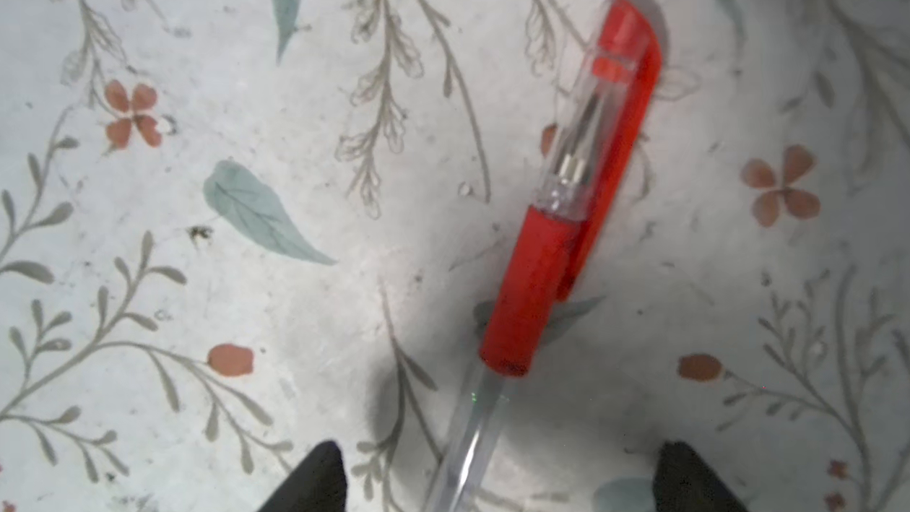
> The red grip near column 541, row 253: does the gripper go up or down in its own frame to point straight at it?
In the end effector's frame, pointing straight at the red grip near column 541, row 253 requires the gripper to move up.
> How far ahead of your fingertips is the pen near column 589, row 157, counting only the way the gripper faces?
The axial distance from the jaws to the pen near column 589, row 157 is 1.9 centimeters.
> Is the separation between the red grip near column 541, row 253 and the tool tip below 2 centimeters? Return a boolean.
False
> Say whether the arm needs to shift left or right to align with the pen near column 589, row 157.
The pen near column 589, row 157 lies to the gripper's right.
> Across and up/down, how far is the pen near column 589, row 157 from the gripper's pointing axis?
To center the pen near column 589, row 157 on the tool axis, the gripper moves 1.4 centimeters to the right and 5.4 centimeters up.
